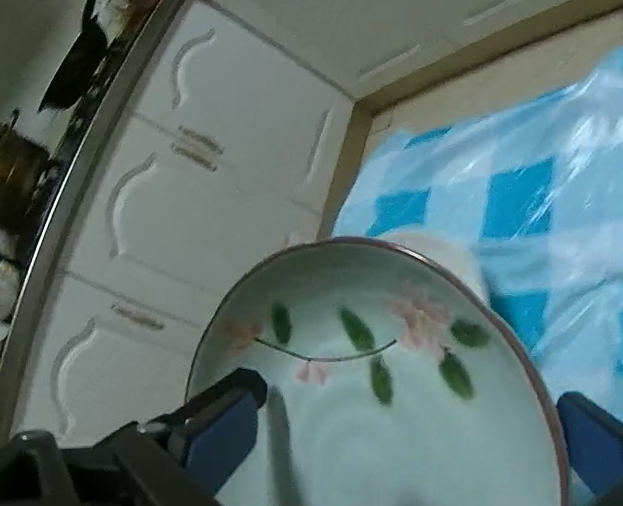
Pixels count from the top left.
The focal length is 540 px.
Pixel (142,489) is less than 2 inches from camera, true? No
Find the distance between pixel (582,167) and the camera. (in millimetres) 264 millimetres
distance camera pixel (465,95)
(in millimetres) 1206 millimetres
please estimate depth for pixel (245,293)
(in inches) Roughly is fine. 7 inches
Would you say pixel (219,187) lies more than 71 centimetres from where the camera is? Yes
